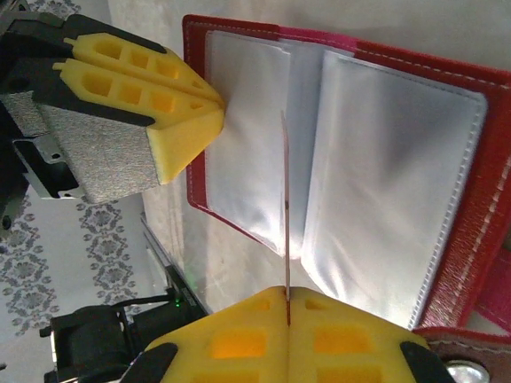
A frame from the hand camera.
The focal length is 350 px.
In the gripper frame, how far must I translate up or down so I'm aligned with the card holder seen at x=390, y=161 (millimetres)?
30 millimetres up.

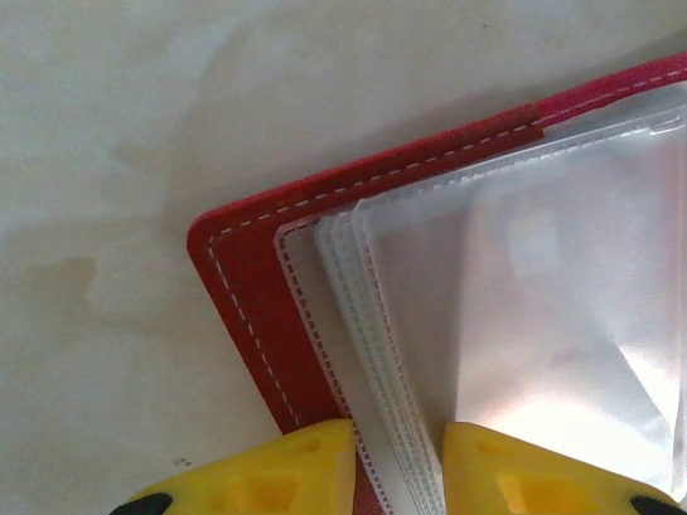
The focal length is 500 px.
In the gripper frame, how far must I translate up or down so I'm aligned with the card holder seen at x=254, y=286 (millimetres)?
34 millimetres up.

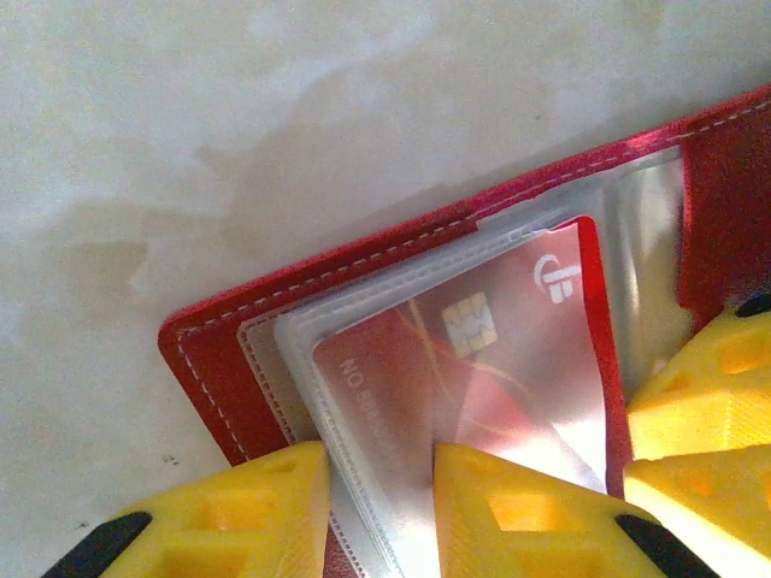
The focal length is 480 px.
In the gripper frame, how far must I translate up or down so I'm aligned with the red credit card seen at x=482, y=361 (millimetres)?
23 millimetres up.

